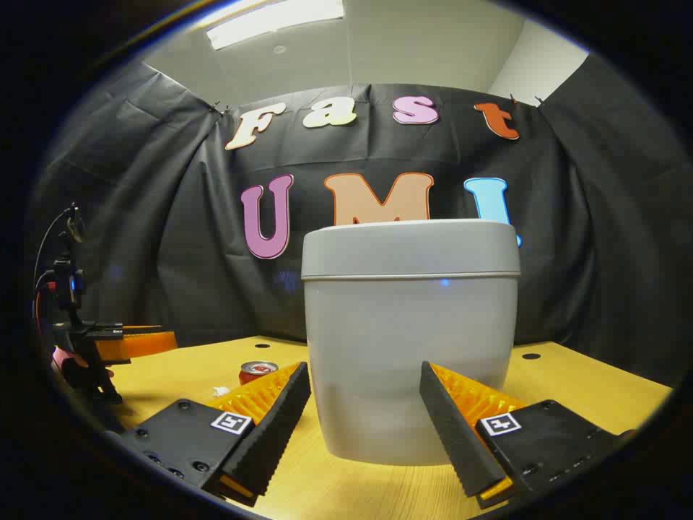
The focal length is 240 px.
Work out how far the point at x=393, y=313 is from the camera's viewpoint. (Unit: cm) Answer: 16.3 cm
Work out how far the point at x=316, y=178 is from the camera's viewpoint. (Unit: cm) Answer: 72.1 cm
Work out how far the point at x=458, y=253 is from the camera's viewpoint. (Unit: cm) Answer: 15.4 cm
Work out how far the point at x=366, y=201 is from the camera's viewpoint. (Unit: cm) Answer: 67.9 cm
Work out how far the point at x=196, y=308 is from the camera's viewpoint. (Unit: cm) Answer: 76.2 cm
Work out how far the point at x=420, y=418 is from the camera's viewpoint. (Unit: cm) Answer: 14.1 cm
